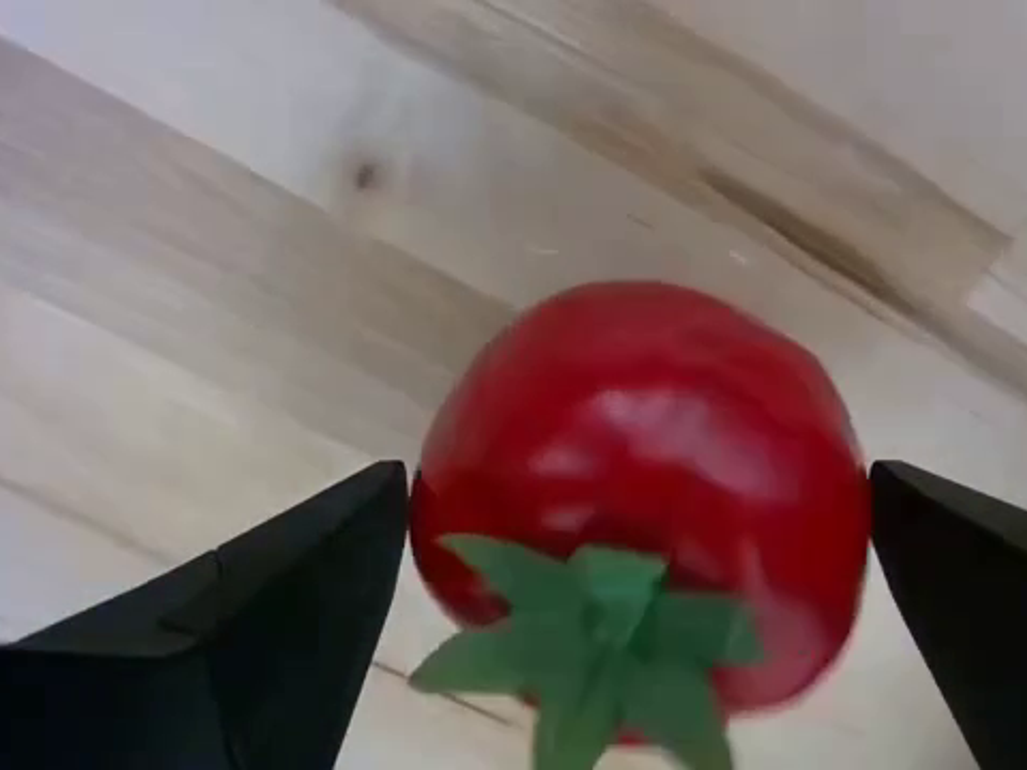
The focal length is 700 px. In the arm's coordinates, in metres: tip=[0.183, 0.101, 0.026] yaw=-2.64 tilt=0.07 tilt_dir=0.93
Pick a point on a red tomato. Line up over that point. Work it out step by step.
Red tomato: at (636, 482)
Where the gripper would land: (657, 498)
Offset right in the picture ≈ -0.004 m
Offset up in the picture ≈ 0.015 m
Picture right, in the arm's axes = (cos(yaw), sin(yaw)) = (cos(-2.64), sin(-2.64)) = (-0.877, -0.481)
Picture up, in the arm's axes = (-sin(yaw), cos(yaw)) = (0.481, -0.877)
Move = offset right · picture right + offset up · picture up = -0.004 · (-0.877, -0.481) + 0.015 · (0.481, -0.877) = (0.011, -0.011) m
Target = tip + move = (0.183, 0.101) + (0.011, -0.011) = (0.194, 0.090) m
Distance to move = √(0.011² + (-0.011)²) = 0.016 m
Lined up to begin with (within 0.02 m)? 0.016 < 0.02, so yes
